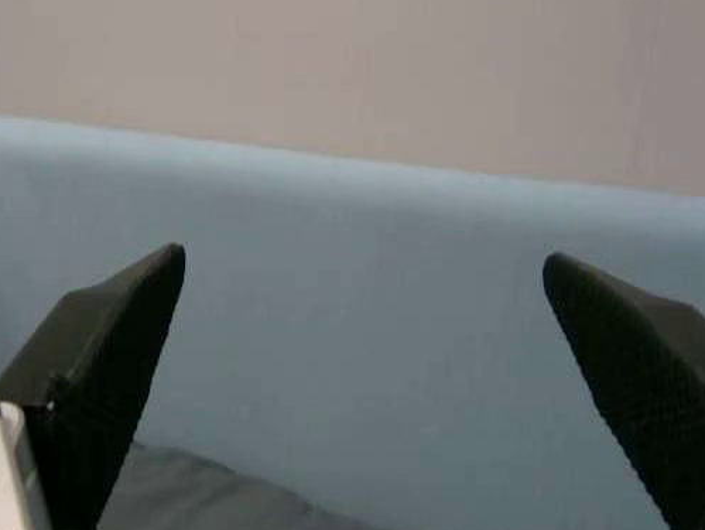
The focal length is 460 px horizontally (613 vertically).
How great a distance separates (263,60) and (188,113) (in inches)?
5.81

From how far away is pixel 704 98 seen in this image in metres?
0.571

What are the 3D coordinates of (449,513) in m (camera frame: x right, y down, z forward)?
(0.136, 0.263, 0.651)

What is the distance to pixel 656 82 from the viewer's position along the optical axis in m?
0.580

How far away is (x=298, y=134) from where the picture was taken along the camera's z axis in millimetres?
691

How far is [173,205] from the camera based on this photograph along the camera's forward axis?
0.693 m

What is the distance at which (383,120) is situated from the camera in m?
0.660

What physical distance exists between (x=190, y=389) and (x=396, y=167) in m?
0.418

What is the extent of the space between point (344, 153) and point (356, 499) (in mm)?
386

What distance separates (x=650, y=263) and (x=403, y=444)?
35.1 cm

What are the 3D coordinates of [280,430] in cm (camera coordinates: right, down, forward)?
(-11.1, 18.9, 69.2)

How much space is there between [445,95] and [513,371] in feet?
0.952

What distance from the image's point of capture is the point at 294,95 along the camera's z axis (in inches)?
26.95

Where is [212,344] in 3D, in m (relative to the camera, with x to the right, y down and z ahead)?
(-0.219, 0.092, 0.700)

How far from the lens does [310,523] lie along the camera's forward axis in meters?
0.617

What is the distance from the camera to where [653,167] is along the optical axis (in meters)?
0.591

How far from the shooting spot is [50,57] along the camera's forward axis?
788 mm

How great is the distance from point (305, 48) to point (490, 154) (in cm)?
28.8
